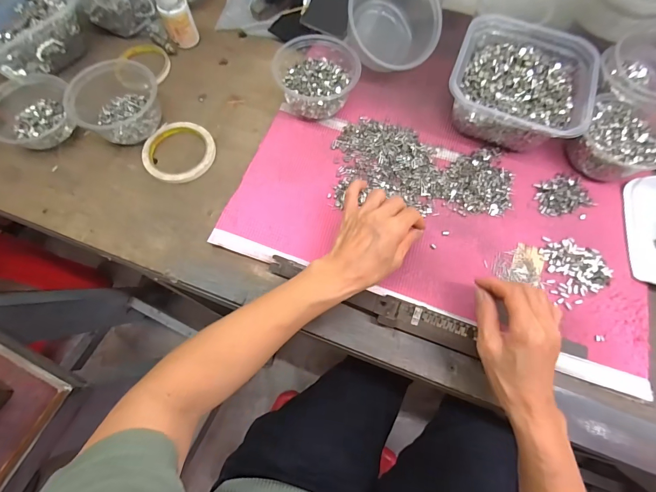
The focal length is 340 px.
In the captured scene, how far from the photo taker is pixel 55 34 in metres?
0.486

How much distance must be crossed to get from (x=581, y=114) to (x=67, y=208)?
26.32 inches

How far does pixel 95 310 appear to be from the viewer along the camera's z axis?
32.71 inches

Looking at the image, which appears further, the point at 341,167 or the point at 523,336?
the point at 341,167

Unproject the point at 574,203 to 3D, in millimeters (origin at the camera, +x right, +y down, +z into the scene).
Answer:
(322, -55, 439)

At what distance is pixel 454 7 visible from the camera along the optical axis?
53.5 cm

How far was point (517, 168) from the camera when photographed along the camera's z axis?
462 mm

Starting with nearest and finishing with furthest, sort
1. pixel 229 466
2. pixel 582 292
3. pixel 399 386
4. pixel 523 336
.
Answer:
1. pixel 523 336
2. pixel 582 292
3. pixel 229 466
4. pixel 399 386

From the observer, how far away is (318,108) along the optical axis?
0.474 metres

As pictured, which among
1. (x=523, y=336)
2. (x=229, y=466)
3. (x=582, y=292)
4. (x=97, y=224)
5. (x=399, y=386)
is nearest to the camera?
(x=523, y=336)

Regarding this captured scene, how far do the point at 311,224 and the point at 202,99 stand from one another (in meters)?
0.272

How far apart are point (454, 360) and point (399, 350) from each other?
2.48 inches

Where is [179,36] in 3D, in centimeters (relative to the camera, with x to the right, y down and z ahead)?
(-23.5, -33.0, 52.9)

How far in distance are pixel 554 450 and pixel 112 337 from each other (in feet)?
3.847

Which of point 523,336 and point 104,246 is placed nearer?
point 523,336

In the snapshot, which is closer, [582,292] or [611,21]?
[582,292]

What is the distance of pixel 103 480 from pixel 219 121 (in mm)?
437

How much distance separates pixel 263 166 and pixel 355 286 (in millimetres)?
221

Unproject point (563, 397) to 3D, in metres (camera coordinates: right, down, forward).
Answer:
(0.259, 0.167, 0.369)

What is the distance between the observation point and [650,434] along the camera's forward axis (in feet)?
1.160

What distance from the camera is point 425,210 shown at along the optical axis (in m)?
0.436

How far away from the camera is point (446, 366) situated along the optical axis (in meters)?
0.384

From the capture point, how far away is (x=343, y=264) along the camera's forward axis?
0.346 m
